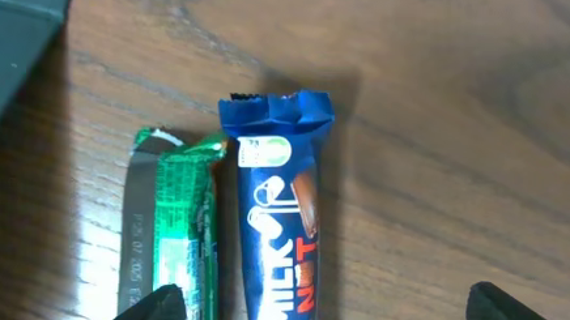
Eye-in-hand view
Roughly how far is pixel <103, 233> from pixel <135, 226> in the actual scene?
Around 1.2 in
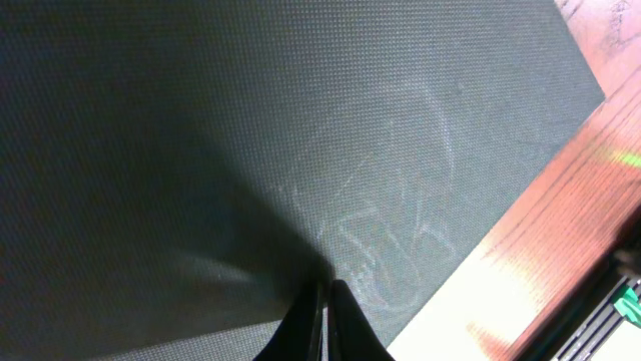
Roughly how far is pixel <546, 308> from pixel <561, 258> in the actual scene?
Around 2.1 in
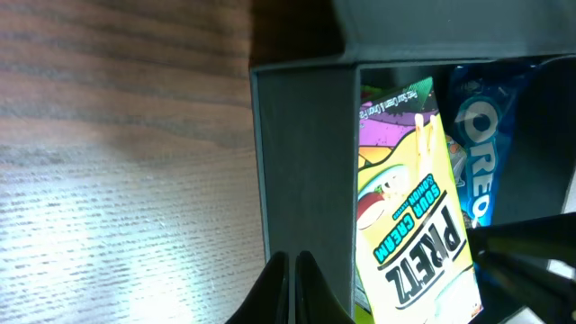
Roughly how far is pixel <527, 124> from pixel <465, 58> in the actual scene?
Around 5.4 in
